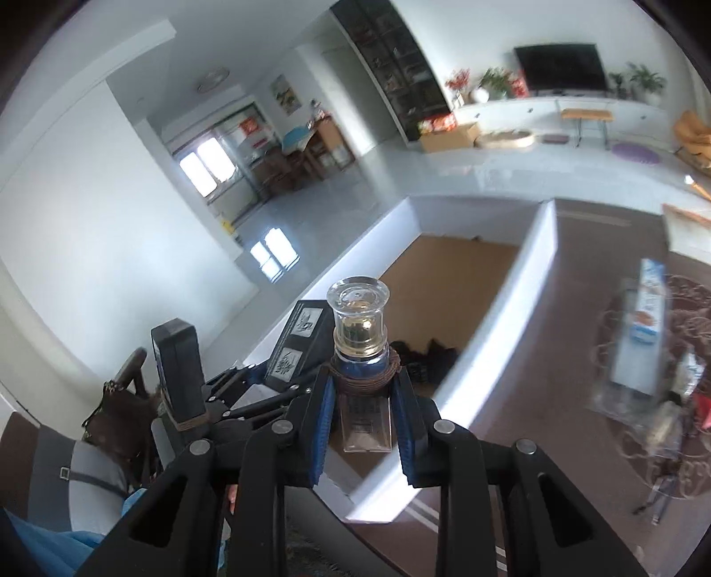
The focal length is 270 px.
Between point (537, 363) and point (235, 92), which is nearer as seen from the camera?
point (537, 363)

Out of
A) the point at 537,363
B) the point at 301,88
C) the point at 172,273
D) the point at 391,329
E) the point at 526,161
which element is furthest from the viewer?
the point at 301,88

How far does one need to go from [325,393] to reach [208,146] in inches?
210.45

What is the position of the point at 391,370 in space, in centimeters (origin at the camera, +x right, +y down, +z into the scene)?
(1.3, 2.7, 11.0)

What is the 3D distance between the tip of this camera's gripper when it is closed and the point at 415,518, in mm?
216

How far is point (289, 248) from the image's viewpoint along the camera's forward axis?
105.50 inches

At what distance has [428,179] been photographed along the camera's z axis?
90.16 inches

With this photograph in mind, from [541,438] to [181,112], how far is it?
5551 millimetres

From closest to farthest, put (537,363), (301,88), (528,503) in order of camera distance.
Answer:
(528,503), (537,363), (301,88)

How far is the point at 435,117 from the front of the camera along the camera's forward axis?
257.2 centimetres

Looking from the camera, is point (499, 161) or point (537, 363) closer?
point (537, 363)

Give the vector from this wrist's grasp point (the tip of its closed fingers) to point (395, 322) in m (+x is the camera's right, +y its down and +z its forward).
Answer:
(0.057, -0.010, 0.309)

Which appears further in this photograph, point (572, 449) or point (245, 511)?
point (572, 449)

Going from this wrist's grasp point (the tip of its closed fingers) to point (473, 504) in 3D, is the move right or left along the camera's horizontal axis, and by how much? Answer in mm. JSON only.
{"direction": "right", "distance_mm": 25}

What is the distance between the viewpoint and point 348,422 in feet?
0.377

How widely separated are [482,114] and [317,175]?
9.455 feet

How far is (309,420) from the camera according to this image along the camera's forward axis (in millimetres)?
82

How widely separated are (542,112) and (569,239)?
104.03 inches

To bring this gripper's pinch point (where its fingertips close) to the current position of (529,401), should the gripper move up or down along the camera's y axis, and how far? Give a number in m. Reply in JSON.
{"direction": "down", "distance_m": 0.071}

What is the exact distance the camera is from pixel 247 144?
4.099 meters

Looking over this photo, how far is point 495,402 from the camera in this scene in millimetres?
274

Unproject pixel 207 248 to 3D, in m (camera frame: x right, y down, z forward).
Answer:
(-1.060, -0.404, 1.679)

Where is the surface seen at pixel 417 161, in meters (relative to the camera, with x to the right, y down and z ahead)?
(0.682, -1.681, 2.817)

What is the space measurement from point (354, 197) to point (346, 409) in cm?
303.8

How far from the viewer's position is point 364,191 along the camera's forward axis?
2.866 metres

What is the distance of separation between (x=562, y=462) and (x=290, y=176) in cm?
504.4

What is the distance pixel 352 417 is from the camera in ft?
0.375
